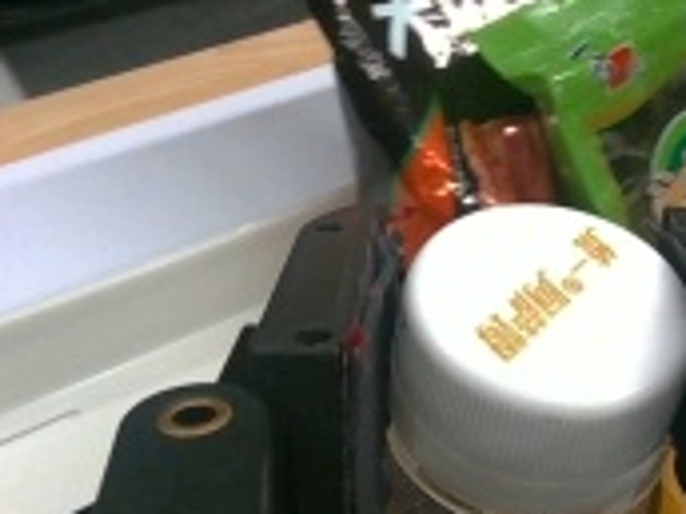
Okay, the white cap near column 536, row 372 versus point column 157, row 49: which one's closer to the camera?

the white cap near column 536, row 372

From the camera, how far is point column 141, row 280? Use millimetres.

289 mm

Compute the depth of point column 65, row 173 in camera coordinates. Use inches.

15.6 in

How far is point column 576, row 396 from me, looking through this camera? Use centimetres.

7.8 cm

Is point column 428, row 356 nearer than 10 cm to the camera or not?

yes

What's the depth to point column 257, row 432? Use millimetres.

70 mm

